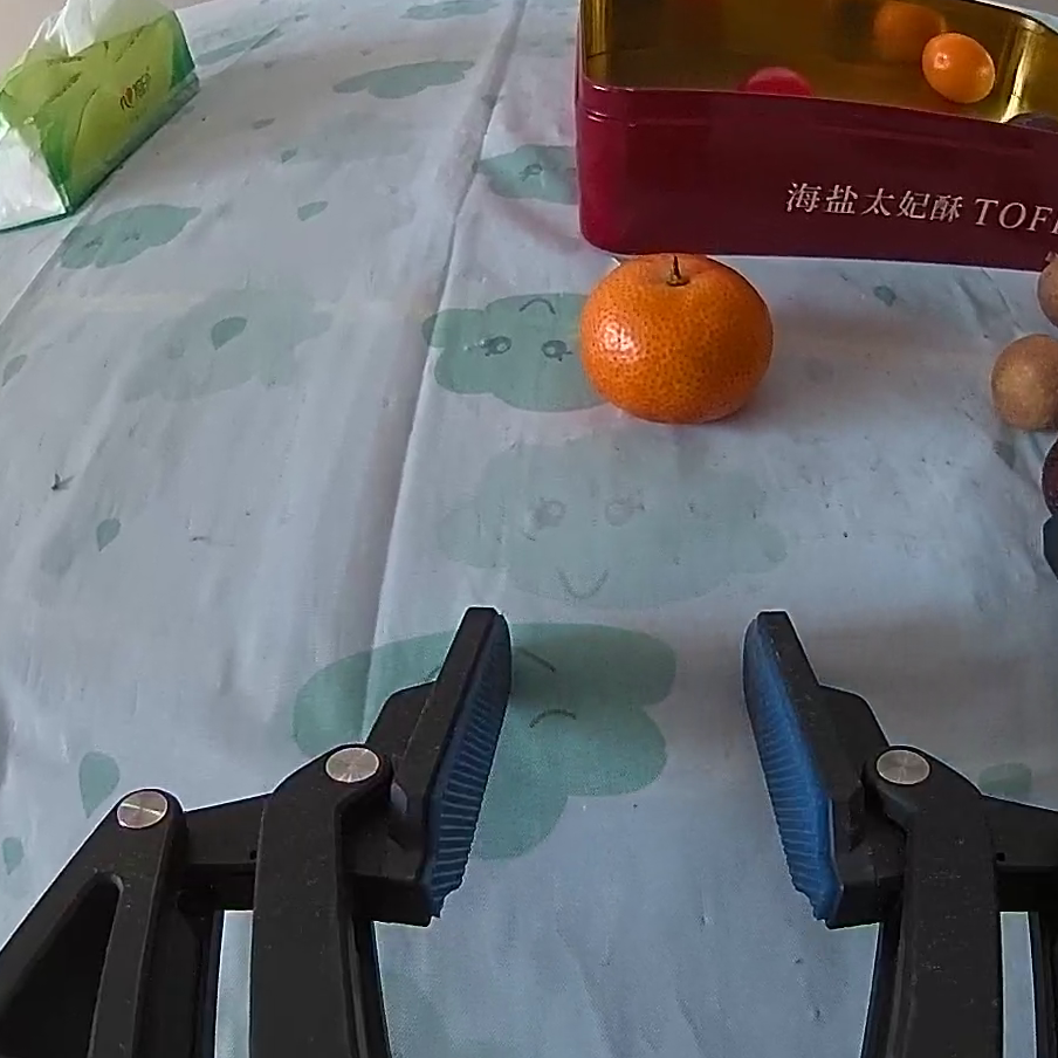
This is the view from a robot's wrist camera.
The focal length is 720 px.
<question>Would `dist(the green tissue pack) < dist(the large orange at (x=674, y=331))` evaluate to true, with dist measured from the camera?
(A) yes
(B) no</question>
<answer>B</answer>
<question>If this image were rotated a full 360 degrees, on which side of the green tissue pack would the large orange at (x=674, y=331) be, left or right?
(A) left
(B) right</question>
<answer>B</answer>
<question>Suppose the lens is sharp at the distance of the large orange at (x=674, y=331). Is the green tissue pack blurry from being in front of the focus or behind the focus?
(A) in front of the focus
(B) behind the focus</question>
<answer>B</answer>
<question>Does the green tissue pack fall inside the left half of the frame?
(A) yes
(B) no</question>
<answer>A</answer>
